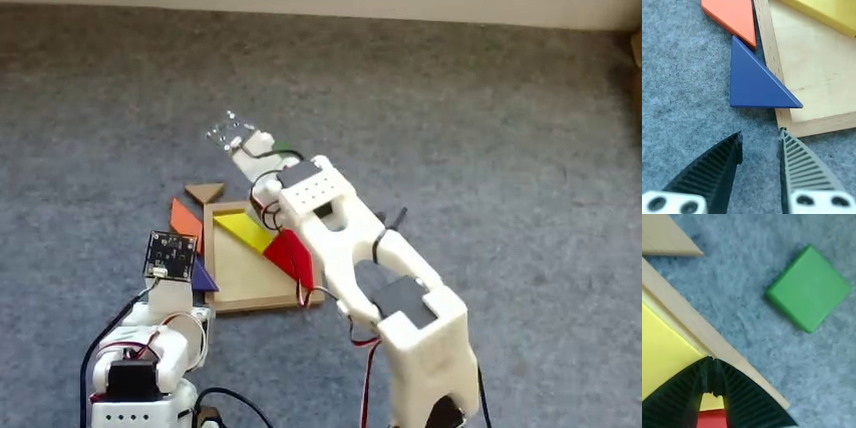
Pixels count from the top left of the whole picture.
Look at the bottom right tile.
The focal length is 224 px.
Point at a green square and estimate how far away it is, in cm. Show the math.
Location: (809, 295)
Edge pixels: (785, 314), (831, 266)
Apparent span = √((831 - 785)² + (314 - 266)²) = 66 px
Physical span ≈ 3.6 cm
Distance = focal length × physical span / apparent span = 224 × 3.6 / 66 = 12.2 cm
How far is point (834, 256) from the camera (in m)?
0.134
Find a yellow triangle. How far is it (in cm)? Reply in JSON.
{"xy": [657, 346], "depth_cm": 11.7}
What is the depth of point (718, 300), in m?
0.128
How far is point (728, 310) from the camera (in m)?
0.129
